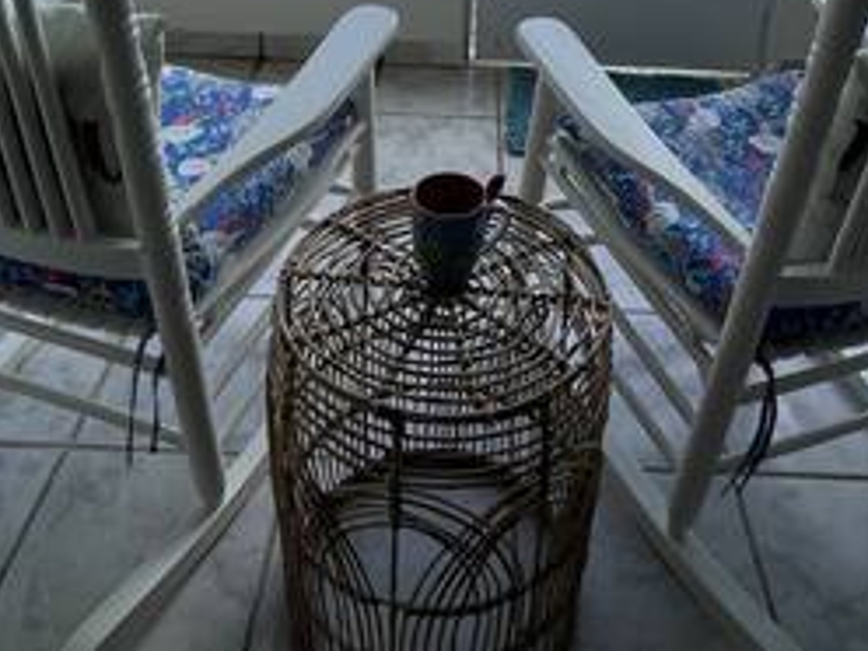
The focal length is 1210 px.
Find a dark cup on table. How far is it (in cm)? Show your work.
Location: (453, 229)
Edges: (439, 295), (460, 176)
Size in pixels = √((460 - 439)² + (295 - 176)²) = 121 px
Physical size ≈ 12.3 cm
Distance = focal length × physical size / size in pixels = 1210 × 12.3 / 121 = 123.0 cm
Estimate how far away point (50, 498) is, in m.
1.613
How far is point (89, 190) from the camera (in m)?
1.196
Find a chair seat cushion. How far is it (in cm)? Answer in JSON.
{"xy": [187, 162], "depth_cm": 148.1}
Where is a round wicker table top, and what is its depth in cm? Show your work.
Location: (442, 337)
Edges: (278, 306), (607, 320)
Size in pixels = √((607 - 278)² + (320 - 306)²) = 329 px
Physical size ≈ 35.5 cm
Distance = focal length × physical size / size in pixels = 1210 × 35.5 / 329 = 130.6 cm
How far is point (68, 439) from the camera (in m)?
1.707
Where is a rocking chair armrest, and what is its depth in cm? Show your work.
Location: (617, 120)
Edges: (523, 22), (743, 246)
Size in pixels = √((743 - 523)² + (246 - 22)²) = 314 px
Physical size ≈ 36.1 cm
Distance = focal length × physical size / size in pixels = 1210 × 36.1 / 314 = 139.1 cm
